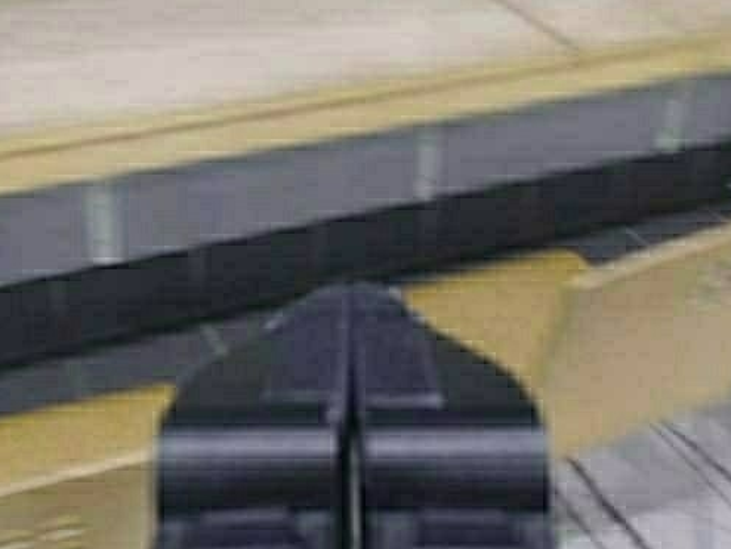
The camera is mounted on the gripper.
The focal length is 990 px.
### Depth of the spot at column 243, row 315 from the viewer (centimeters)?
211.3 centimeters

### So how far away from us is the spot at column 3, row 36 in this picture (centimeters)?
151.0 centimeters

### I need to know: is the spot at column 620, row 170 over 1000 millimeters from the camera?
Yes

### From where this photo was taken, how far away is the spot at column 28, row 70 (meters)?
1.416 meters

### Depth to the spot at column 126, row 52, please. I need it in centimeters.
149.2 centimeters

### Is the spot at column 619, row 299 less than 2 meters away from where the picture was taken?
Yes

